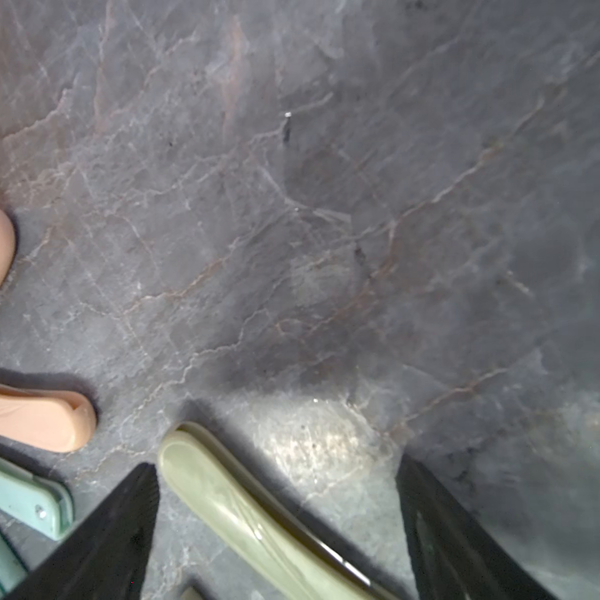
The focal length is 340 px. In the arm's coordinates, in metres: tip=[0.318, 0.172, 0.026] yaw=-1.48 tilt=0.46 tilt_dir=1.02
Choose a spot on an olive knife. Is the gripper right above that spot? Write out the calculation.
Olive knife: pixel (240, 519)
Going straight down, the gripper lands at: (290, 457)
Gap right in the picture ≈ -0.015 m
Gap up in the picture ≈ -0.021 m
Picture right, in the arm's axes = (cos(yaw), sin(yaw)) = (cos(-1.48), sin(-1.48)) = (0.091, -0.996)
Picture up, in the arm's axes = (-sin(yaw), cos(yaw)) = (0.996, 0.091)
Move = gap right × picture right + gap up × picture up = -0.015 × (0.091, -0.996) + (-0.021) × (0.996, 0.091) = (-0.022, 0.013) m
Goal = tip + move = (0.318, 0.172) + (-0.022, 0.013) = (0.296, 0.185) m
Length of the move = √((-0.022)² + 0.013²) = 0.026 m
Lined up (within 0.02 m)? 0.026 ≥ 0.02, so no
